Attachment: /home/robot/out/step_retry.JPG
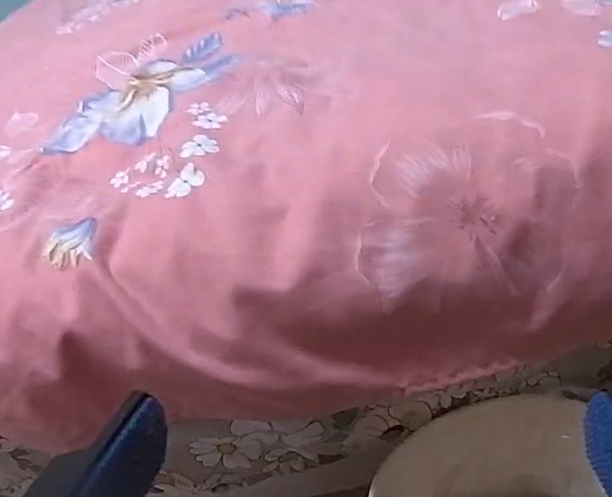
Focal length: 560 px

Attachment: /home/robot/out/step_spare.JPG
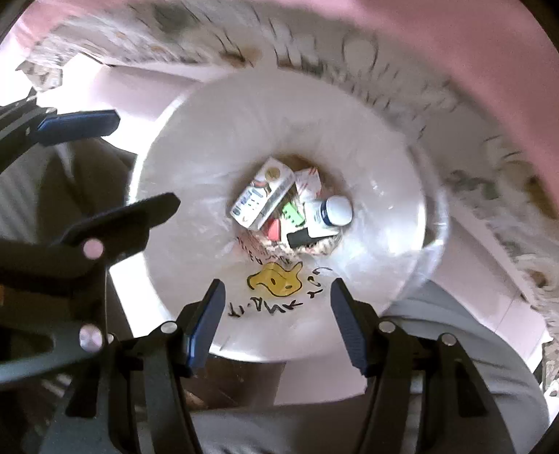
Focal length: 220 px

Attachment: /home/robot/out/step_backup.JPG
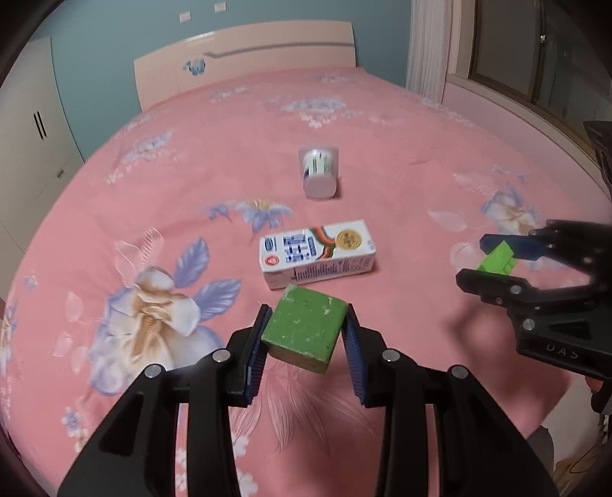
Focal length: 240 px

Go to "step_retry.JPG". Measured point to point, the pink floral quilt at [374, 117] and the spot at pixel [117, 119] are 26.7 cm apart.
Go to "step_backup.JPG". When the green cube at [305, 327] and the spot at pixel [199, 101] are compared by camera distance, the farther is the spot at pixel [199, 101].
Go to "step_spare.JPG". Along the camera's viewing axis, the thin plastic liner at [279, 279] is 31.9 cm out.
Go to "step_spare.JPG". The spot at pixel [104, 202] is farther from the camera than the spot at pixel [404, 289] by 5.0 cm.
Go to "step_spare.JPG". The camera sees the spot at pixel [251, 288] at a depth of 28.7 cm.
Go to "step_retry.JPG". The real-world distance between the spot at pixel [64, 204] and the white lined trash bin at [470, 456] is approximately 45.4 cm.
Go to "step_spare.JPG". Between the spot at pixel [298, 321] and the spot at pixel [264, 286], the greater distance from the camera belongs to the spot at pixel [264, 286].
